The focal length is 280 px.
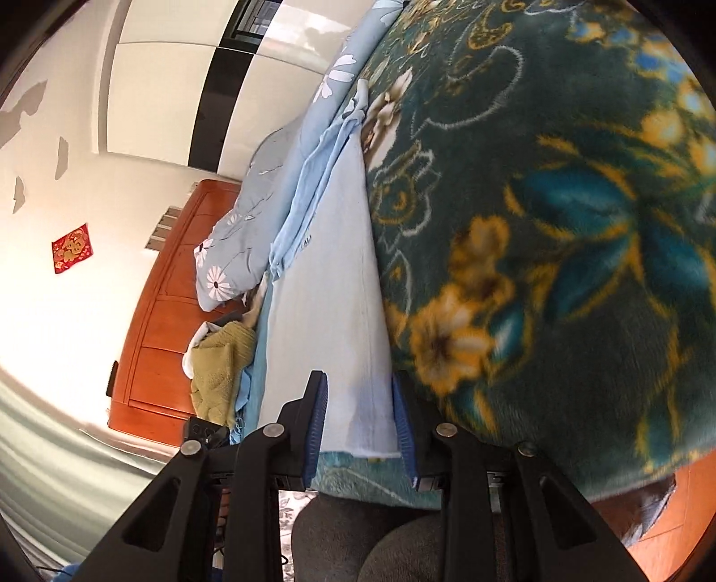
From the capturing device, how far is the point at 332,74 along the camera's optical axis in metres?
0.459

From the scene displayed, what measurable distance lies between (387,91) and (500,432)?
31.1cm

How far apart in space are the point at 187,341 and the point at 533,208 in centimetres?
137.8

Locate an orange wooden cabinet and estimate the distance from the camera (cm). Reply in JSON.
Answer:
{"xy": [166, 314], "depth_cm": 113.7}

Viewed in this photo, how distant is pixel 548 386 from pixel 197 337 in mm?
921

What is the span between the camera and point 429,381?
0.344 ft

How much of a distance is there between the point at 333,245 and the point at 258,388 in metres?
0.386

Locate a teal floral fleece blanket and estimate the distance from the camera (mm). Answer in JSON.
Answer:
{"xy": [560, 224], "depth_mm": 62}

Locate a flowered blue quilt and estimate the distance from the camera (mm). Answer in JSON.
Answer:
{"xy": [251, 224], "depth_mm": 1098}

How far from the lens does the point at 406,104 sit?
0.170 meters

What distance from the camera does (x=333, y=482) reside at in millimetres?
160

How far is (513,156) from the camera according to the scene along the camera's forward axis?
0.078m

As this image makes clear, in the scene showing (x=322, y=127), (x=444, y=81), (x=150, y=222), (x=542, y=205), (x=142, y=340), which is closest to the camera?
(x=542, y=205)

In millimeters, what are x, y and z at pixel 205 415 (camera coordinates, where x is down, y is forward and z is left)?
(315, 676, 447)

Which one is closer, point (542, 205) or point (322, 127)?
point (542, 205)

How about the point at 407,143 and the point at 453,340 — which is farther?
the point at 407,143

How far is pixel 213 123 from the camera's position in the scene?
5.011 feet

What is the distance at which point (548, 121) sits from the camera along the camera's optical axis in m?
0.062

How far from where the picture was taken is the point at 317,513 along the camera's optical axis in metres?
0.182

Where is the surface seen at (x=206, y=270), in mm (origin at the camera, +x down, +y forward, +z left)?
(-174, 1121, 689)
